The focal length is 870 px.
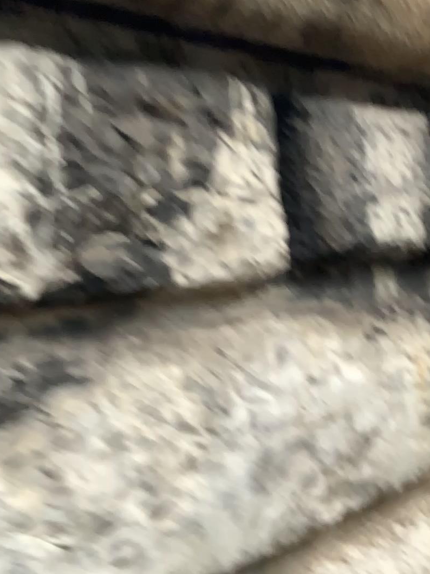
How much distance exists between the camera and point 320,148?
1600 mm

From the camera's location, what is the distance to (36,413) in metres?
1.13

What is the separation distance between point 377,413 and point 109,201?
0.74 meters

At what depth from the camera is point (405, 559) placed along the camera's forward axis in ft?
5.39

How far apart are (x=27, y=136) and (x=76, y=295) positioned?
0.23m

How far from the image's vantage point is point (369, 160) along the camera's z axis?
5.64 feet

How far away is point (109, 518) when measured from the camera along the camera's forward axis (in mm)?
1180

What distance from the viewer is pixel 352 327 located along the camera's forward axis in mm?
1656

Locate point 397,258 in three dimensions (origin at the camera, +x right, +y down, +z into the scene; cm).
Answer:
(40, -6, 188)

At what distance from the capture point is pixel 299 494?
150cm

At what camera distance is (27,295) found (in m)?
1.14

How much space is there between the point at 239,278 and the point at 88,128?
0.41m

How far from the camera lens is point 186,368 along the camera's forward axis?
4.31 feet

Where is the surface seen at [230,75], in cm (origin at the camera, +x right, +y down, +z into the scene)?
(3, -35, 144)

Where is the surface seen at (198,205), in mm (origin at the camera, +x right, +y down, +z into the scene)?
(-26, -126, 1347)
